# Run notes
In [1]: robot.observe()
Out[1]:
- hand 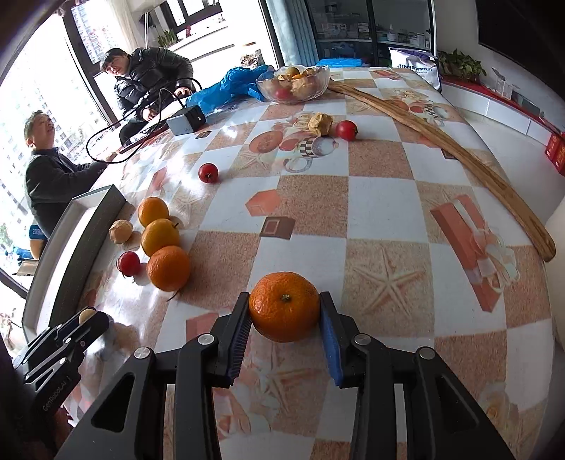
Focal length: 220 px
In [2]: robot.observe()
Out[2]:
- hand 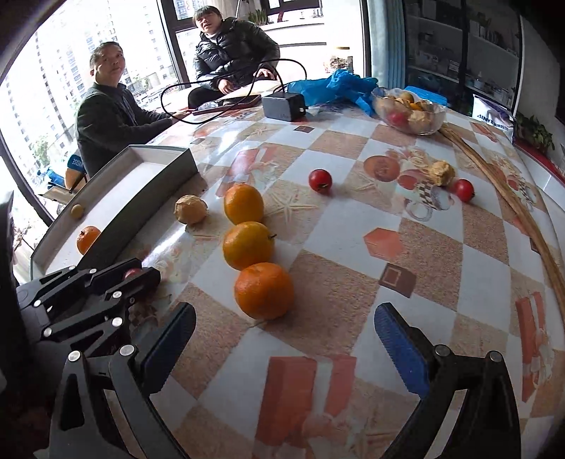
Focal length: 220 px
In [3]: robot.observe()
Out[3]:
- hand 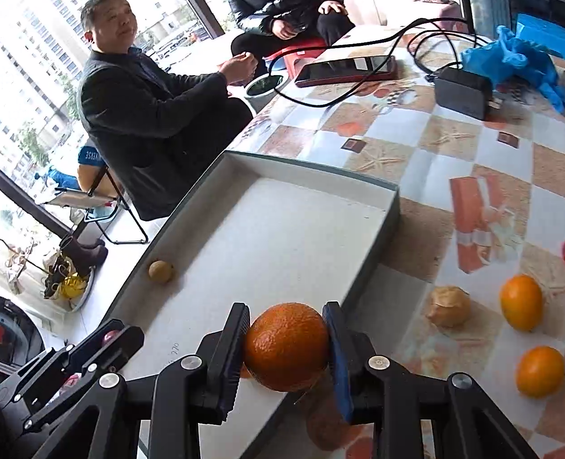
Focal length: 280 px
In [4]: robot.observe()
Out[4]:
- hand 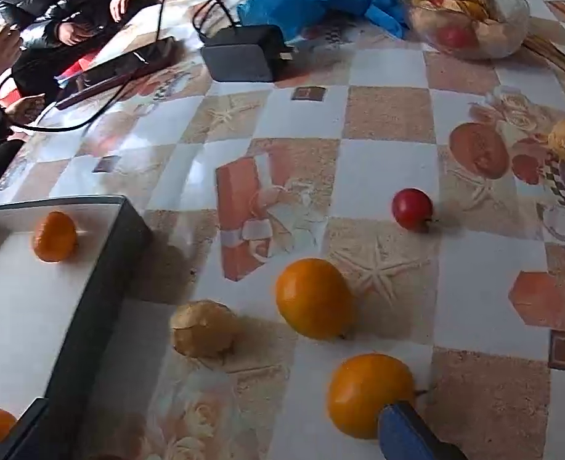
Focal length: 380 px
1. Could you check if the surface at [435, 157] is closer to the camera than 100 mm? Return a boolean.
false
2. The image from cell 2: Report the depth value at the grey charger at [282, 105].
294 mm or so.
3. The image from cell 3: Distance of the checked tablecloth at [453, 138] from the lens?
It's roughly 239 mm from the lens.
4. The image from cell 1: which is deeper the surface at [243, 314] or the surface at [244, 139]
That would be the surface at [244, 139].
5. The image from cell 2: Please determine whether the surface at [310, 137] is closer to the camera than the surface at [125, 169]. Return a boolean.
true
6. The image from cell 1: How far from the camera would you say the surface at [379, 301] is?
121 mm from the camera.
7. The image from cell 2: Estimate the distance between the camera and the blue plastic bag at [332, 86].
Approximately 307 mm.
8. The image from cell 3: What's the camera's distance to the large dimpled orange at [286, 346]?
It's 90 mm away.
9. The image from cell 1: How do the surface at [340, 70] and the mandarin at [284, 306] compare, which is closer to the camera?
The closer one is the mandarin at [284, 306].
